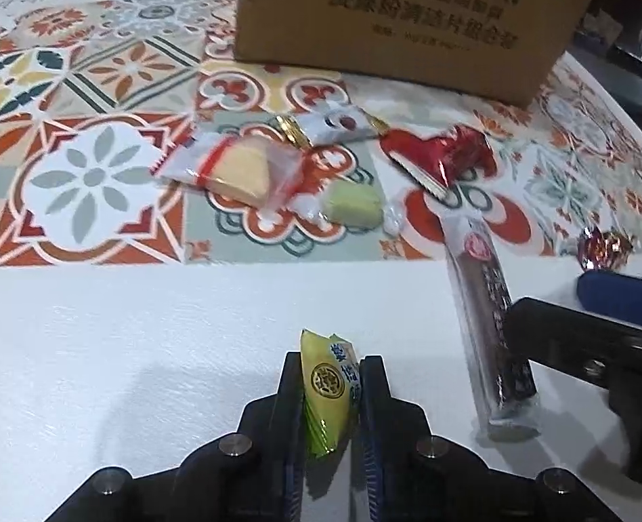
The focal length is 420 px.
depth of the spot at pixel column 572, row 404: 14.8 cm.
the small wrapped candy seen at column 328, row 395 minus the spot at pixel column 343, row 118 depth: -10.1 cm.
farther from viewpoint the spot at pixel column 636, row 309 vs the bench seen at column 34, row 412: The spot at pixel column 636, row 309.
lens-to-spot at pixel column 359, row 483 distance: 11.9 cm.
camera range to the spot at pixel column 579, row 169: 25.8 cm.
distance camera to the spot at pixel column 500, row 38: 23.3 cm.
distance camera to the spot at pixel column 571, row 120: 30.9 cm.
